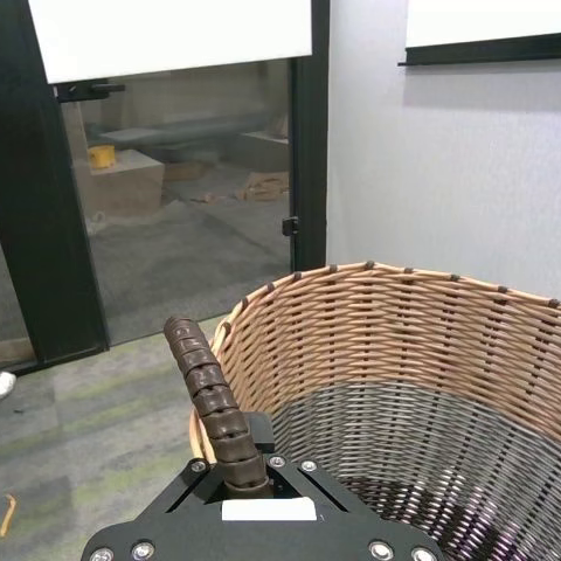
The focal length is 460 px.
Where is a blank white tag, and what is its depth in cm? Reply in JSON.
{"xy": [251, 508], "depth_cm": 8.6}
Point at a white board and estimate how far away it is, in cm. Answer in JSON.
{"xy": [92, 40], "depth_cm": 143.9}
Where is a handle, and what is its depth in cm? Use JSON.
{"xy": [239, 456], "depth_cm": 9.8}
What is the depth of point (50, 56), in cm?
141.1
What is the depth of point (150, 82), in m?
1.576
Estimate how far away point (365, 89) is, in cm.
164.3
